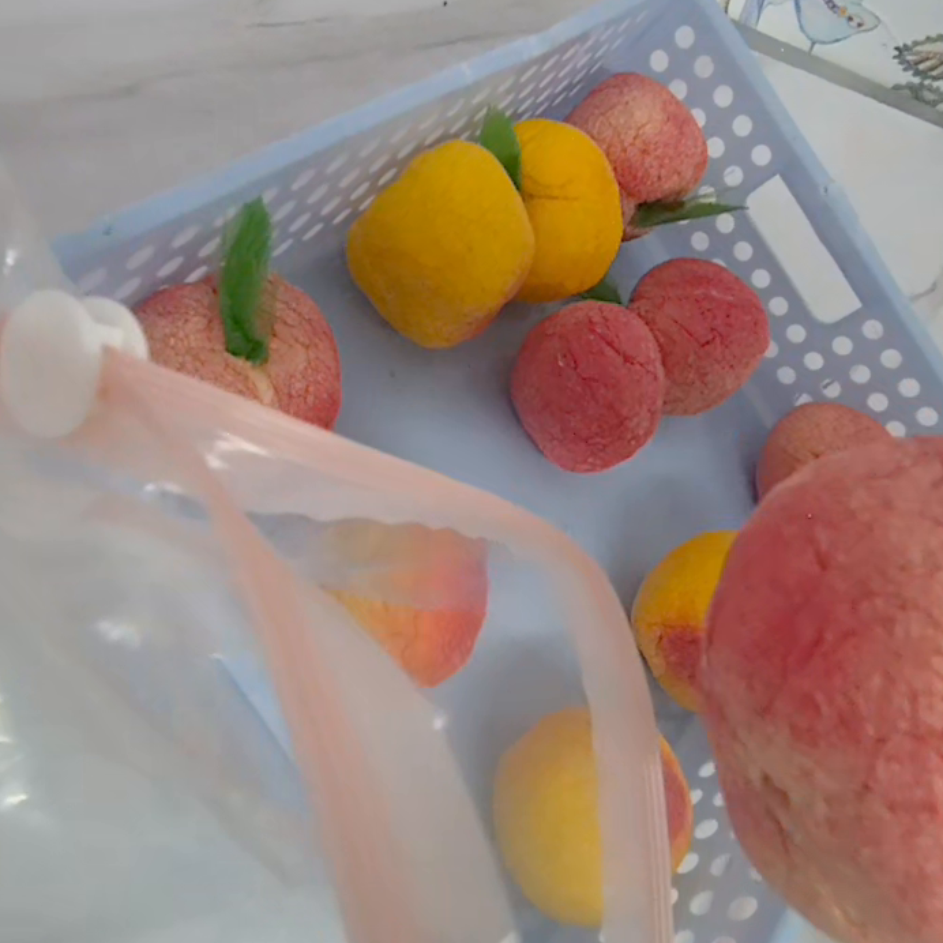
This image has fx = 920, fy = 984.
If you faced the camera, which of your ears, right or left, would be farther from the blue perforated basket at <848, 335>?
right
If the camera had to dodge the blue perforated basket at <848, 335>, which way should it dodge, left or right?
left
